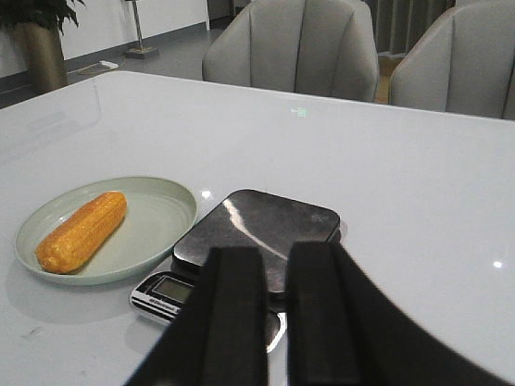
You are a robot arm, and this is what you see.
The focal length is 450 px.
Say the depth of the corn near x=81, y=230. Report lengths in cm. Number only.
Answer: 47.7
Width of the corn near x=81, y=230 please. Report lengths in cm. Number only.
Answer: 4.6
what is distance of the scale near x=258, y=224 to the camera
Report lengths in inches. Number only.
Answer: 18.8
